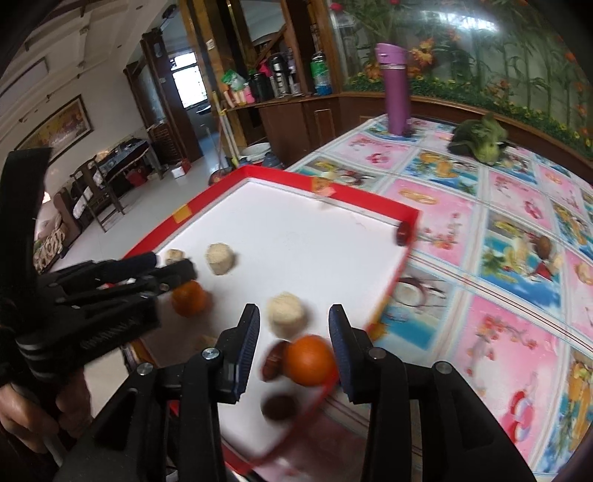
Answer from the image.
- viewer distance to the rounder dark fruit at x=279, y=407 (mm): 126
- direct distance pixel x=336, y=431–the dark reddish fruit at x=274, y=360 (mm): 65
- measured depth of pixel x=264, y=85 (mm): 1336
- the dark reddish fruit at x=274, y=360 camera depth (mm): 139
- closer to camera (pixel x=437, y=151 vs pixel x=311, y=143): pixel x=437, y=151
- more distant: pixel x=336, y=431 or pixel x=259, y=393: pixel x=259, y=393
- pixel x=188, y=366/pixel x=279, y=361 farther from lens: pixel x=279, y=361
